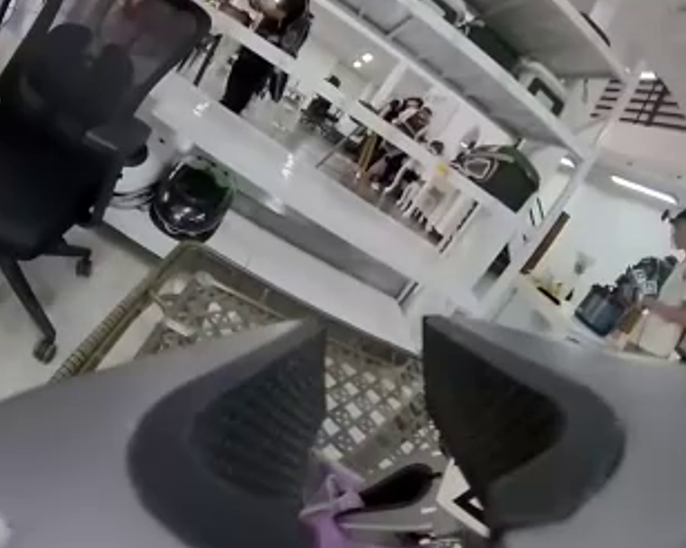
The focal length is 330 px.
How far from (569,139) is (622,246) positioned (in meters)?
4.247

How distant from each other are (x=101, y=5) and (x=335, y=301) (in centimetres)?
154.5

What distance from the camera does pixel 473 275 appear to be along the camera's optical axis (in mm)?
1866

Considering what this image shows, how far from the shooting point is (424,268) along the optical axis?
1.492 metres

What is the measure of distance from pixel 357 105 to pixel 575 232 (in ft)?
17.207

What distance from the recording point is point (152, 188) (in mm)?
1247

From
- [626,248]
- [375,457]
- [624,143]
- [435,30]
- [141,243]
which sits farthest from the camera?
[626,248]

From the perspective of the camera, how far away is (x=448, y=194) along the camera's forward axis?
4.252 meters

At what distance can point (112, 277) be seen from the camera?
46.11 inches

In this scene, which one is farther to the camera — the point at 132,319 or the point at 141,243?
the point at 141,243

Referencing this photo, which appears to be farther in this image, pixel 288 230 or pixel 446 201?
pixel 446 201

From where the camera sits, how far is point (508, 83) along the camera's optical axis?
0.998 metres

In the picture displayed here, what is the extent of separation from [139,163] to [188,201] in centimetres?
24.6

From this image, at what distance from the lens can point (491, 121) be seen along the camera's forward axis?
164.4 cm

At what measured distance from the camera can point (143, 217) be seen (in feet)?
4.103

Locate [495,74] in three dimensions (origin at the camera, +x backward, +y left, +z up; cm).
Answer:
(-97.8, -55.9, 68.6)

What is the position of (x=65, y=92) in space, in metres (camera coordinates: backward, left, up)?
(-0.710, 0.814, 0.447)

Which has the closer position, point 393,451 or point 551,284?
point 393,451

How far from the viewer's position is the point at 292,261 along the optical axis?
5.826 ft

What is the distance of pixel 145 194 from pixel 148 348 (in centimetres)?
109.7

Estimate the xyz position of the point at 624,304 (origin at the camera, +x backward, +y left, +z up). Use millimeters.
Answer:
(-1618, -1568, -282)

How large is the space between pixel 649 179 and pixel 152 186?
5779mm

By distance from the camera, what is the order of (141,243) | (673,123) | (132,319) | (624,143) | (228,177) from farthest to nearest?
(624,143) → (673,123) → (228,177) → (141,243) → (132,319)
